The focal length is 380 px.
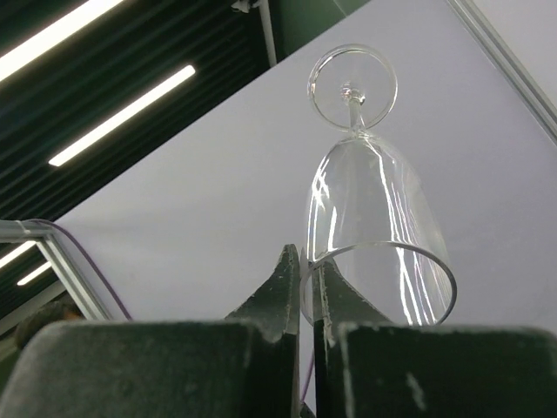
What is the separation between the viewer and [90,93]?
2343mm

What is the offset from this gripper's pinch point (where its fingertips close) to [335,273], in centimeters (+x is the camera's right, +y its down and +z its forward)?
(0.5, 0.2, -3.8)

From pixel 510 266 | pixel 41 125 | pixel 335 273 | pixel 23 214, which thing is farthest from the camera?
pixel 23 214

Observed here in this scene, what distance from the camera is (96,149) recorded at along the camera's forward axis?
2.869 meters

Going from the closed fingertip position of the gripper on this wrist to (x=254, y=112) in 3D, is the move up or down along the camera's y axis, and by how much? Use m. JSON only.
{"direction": "up", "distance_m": 0.225}

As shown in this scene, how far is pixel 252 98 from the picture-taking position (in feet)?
2.697

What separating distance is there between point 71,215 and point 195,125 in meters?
0.326

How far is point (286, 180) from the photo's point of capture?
805mm

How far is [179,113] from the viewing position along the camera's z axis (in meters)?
3.142

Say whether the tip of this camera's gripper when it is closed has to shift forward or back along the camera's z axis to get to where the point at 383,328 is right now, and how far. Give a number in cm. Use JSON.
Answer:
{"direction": "back", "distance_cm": 11.5}

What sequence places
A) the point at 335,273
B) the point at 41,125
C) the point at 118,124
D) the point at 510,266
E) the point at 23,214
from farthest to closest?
1. the point at 23,214
2. the point at 118,124
3. the point at 41,125
4. the point at 510,266
5. the point at 335,273

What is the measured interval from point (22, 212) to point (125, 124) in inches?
40.92

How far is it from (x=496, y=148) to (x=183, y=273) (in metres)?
0.722

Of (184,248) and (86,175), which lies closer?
(184,248)

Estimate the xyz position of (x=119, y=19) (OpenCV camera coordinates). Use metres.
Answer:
(-0.810, -0.973, 2.004)

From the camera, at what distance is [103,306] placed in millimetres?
816

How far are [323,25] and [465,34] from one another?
1241 mm

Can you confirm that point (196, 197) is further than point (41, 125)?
No

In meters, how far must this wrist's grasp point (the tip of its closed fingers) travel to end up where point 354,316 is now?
0.069

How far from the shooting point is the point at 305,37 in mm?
2255

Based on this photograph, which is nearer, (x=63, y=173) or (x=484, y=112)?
(x=484, y=112)

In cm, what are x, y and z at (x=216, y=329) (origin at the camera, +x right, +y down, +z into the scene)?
(-0.6, 1.1, 3.5)

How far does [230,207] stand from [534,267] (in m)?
0.661

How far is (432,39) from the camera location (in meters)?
0.795

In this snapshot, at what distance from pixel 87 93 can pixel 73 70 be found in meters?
0.221

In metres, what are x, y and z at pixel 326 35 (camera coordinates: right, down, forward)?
(0.107, -0.381, 0.818)

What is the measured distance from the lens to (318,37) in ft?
2.691
